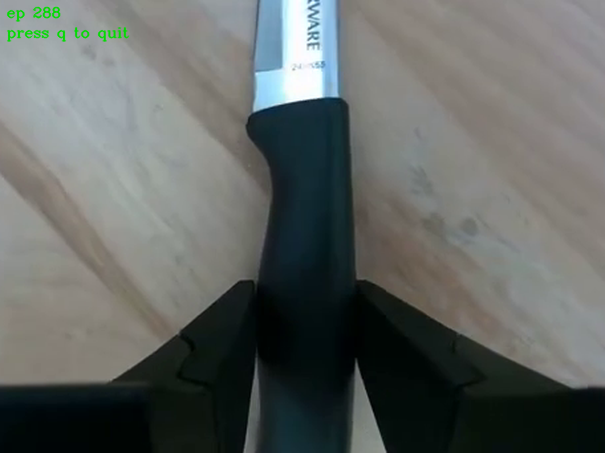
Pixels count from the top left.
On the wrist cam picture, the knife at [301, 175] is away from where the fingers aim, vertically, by 34 mm up.
